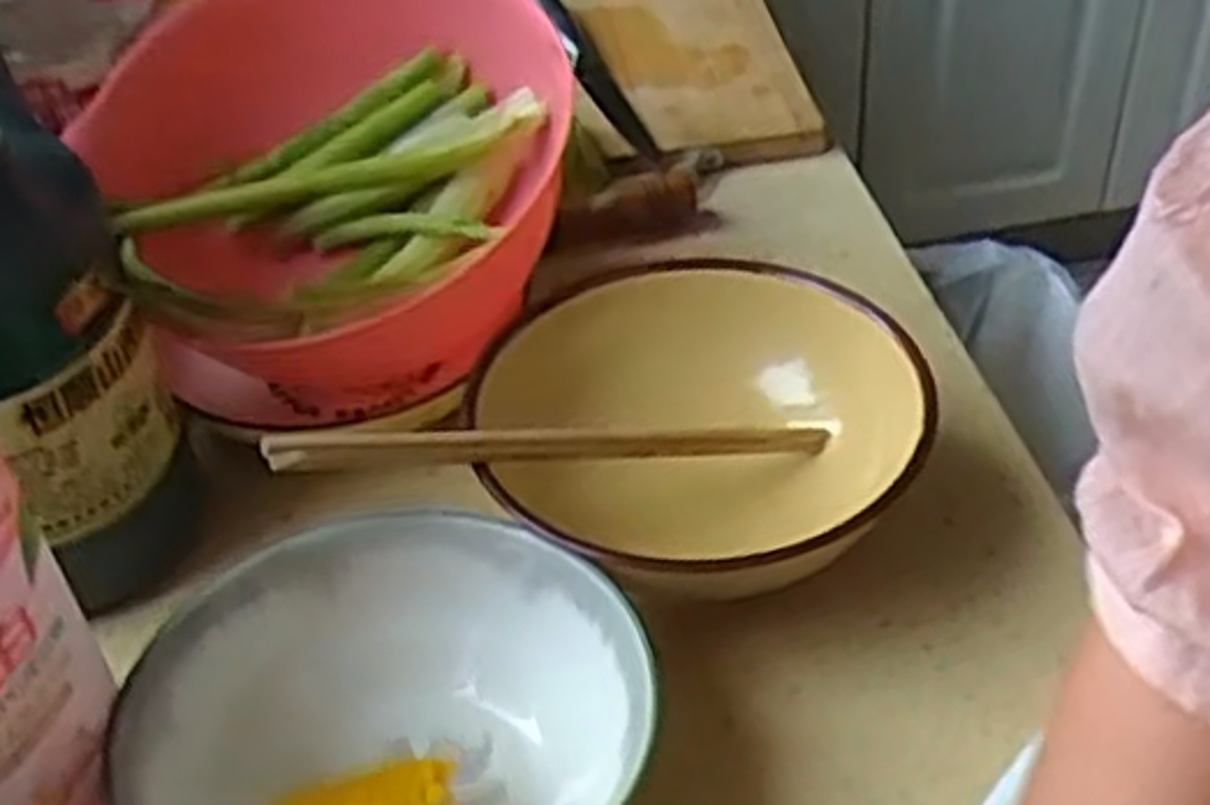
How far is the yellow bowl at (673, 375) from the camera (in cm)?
58.0
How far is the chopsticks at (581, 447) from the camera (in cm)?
55.0
